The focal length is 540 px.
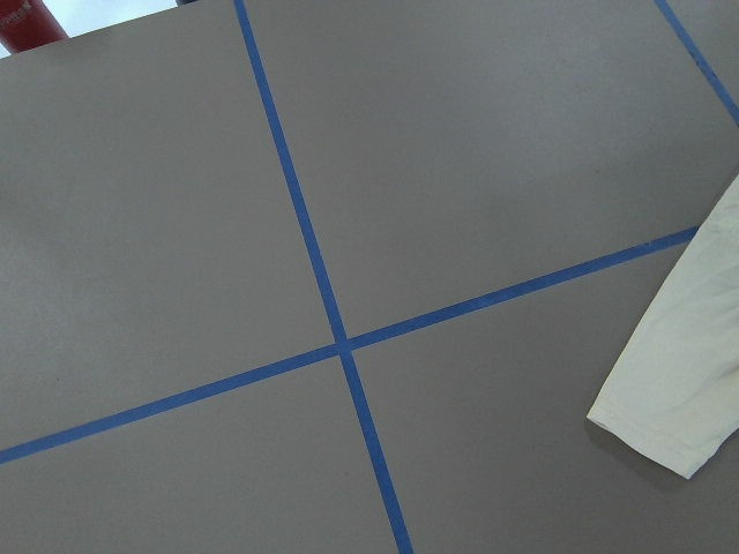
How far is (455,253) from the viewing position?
0.454 meters

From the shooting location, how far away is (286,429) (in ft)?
1.353

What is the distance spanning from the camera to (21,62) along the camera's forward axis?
1.781 ft

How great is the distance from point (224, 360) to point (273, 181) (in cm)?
16.5

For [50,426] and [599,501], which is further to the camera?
[50,426]

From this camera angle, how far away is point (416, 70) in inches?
20.36

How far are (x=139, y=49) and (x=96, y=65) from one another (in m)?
0.045

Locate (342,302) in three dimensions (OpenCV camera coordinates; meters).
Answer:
(-0.023, 0.019, 0.444)

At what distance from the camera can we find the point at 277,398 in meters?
0.421

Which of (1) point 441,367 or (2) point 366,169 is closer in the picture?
(1) point 441,367

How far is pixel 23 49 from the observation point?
57.0cm

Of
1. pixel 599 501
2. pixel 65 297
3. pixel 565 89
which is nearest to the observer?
pixel 599 501

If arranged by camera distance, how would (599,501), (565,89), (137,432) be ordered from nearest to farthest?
1. (599,501)
2. (137,432)
3. (565,89)

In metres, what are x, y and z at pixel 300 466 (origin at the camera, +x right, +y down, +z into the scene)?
(-0.052, 0.140, 0.403)

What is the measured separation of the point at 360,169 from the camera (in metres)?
0.484

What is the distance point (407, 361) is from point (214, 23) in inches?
15.62

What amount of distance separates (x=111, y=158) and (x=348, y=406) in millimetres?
319

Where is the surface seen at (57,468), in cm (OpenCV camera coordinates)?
(-24.0, 14.4, 41.1)

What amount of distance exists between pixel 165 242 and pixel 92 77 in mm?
204

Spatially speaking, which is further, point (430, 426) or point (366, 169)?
point (366, 169)

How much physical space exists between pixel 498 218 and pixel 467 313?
0.294 ft

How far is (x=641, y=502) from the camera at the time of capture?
0.384 meters

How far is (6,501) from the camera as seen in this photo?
1.327ft
